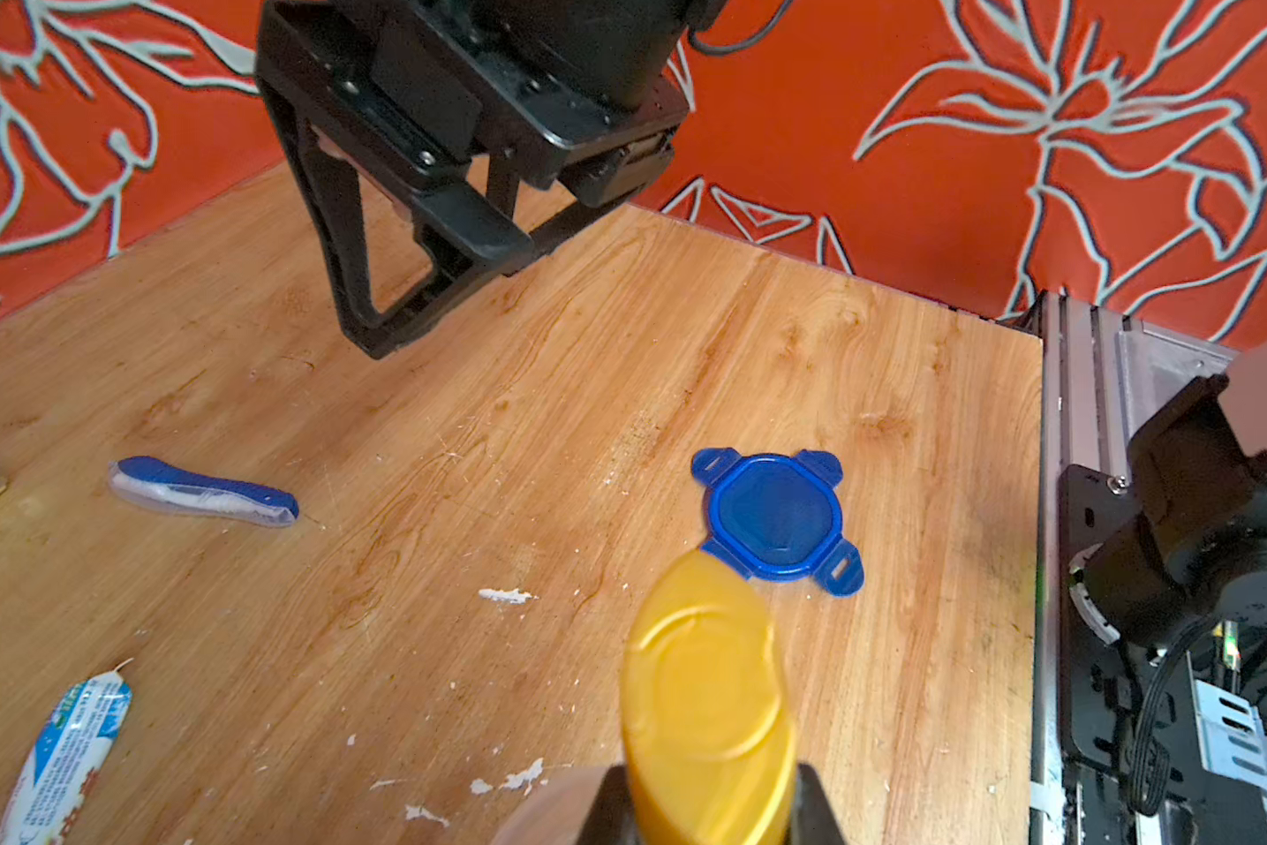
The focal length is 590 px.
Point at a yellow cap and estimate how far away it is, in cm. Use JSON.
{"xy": [705, 707], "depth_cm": 8.3}
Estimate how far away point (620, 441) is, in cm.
40.4
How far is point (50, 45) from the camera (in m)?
0.419
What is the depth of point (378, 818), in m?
0.265
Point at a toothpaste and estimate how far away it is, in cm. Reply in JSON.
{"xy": [81, 729], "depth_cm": 26.0}
